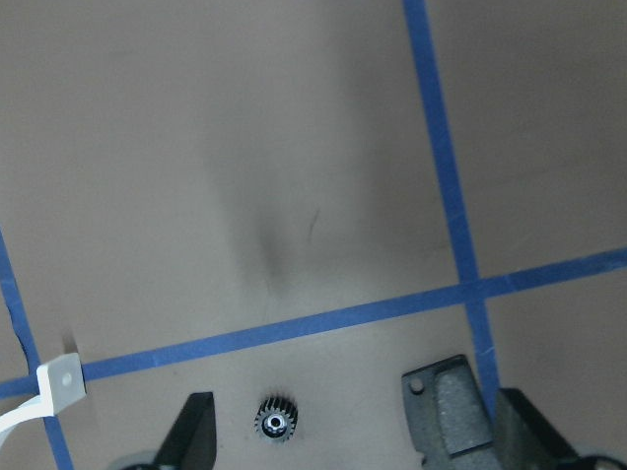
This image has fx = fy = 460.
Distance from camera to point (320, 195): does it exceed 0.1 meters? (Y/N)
Y
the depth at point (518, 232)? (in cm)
22.3 centimeters
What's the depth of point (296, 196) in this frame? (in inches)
9.1 inches
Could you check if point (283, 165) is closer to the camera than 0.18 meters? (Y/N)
N
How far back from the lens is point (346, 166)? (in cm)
22.7 centimeters
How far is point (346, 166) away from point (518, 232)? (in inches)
3.5 inches
